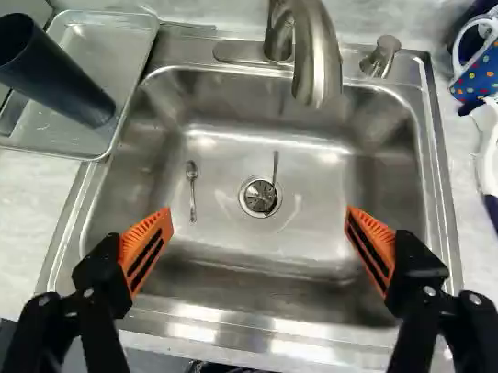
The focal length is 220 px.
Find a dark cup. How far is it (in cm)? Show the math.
Pixel: (44, 83)
Edge pixels: (32, 99), (59, 47)
Size in pixels = √((59 - 32)² + (99 - 47)²) = 59 px
Actual size ≈ 8.1 cm
Depth = focal length × actual size / size in pixels = 220 × 8.1 / 59 = 30.2 cm
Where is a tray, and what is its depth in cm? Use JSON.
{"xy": [107, 42], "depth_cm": 46.6}
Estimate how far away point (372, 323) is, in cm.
31.3
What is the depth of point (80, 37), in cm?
47.5
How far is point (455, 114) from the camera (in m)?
0.402
